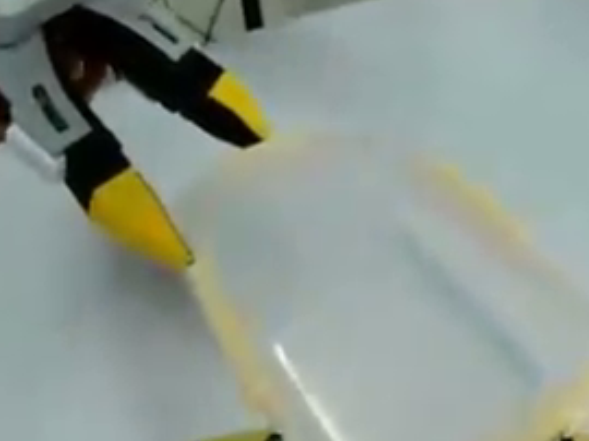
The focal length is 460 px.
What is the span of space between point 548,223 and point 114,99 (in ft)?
1.563

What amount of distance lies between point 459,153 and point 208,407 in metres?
0.235

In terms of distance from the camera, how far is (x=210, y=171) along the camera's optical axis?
34.7 centimetres

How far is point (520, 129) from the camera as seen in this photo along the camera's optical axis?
32.4 centimetres

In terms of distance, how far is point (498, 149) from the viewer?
309mm

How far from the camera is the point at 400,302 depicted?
0.711 feet

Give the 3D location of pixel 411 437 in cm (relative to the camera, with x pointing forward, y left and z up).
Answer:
(16.7, -4.3, -8.7)

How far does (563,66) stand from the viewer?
0.399 m

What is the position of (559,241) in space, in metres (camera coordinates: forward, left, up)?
(0.236, -0.152, -0.011)

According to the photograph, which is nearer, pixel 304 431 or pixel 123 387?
pixel 304 431

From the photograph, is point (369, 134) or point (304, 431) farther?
point (369, 134)

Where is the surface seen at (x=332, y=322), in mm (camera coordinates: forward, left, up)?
(216, -17, -48)

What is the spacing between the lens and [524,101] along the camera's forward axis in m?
0.355

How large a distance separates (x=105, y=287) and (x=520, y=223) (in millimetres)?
262

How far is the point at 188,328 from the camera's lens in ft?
0.802

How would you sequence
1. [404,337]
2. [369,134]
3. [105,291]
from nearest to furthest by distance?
1. [404,337]
2. [105,291]
3. [369,134]

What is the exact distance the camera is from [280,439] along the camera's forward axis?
10.4cm

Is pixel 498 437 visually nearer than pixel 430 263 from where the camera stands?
Yes

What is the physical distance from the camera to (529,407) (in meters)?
0.162

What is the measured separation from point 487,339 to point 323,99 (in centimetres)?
27.6

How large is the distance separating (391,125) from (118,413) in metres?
0.280

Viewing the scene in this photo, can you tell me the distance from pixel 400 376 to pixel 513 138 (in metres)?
0.218

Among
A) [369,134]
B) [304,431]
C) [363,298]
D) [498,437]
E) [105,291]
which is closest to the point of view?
[498,437]
